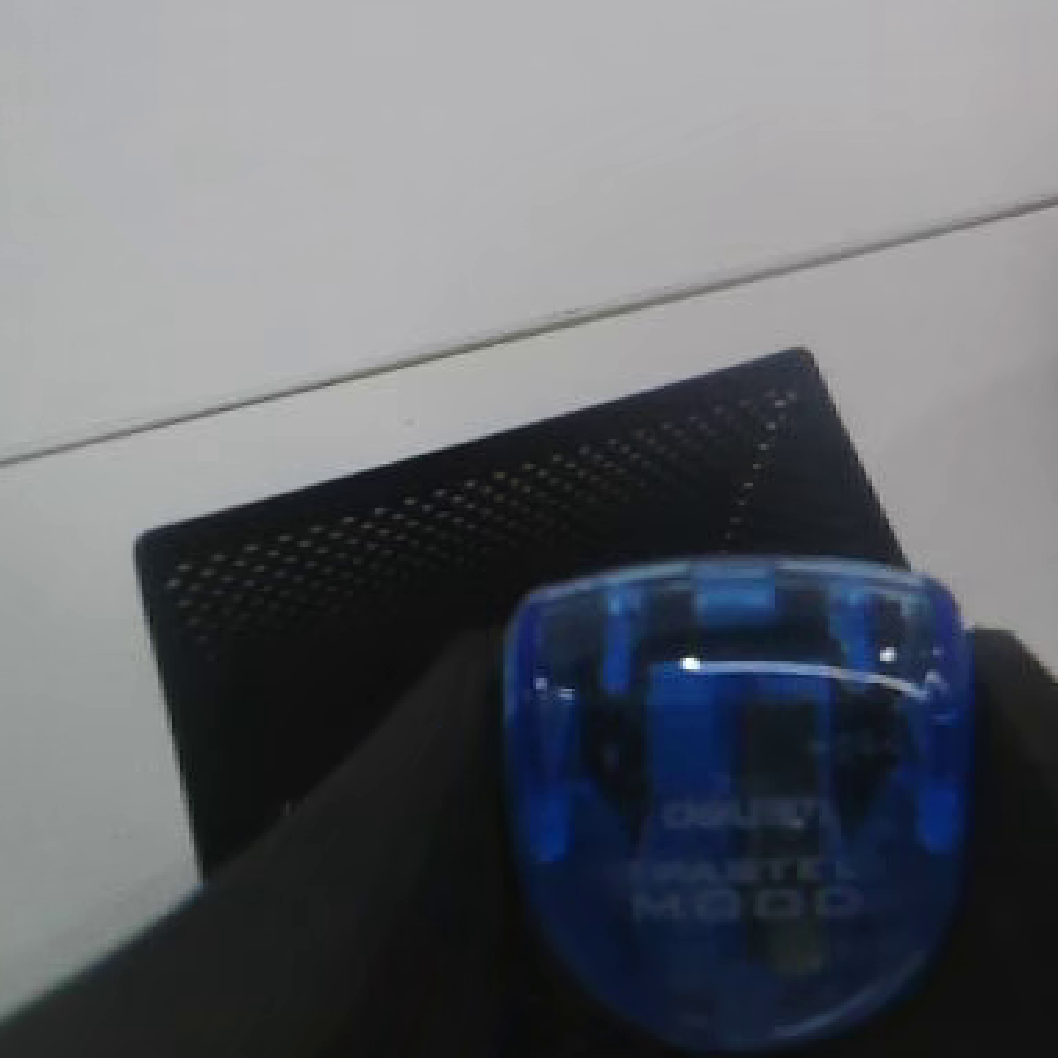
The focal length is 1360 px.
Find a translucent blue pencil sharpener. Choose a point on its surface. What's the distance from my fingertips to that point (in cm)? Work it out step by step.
Where the fingertips would meet: pixel (736, 729), depth ~ 12.0 cm
Translucent blue pencil sharpener: pixel (742, 734), depth ~ 10.0 cm
Forward = object depth - fingertip depth = 10.0 - 12.0 = -2.0 cm
Right of the fingertips ~ 0.0 cm
Down from the fingertips ~ -0.5 cm
Straight-line distance = sqrt(forward**2 + right**2 + down**2) = sqrt((-2.0)**2 + 0.0**2 + (-0.5)**2) = 2.1 cm
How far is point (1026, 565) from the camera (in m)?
0.259
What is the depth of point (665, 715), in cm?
10.0
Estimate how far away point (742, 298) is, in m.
0.280
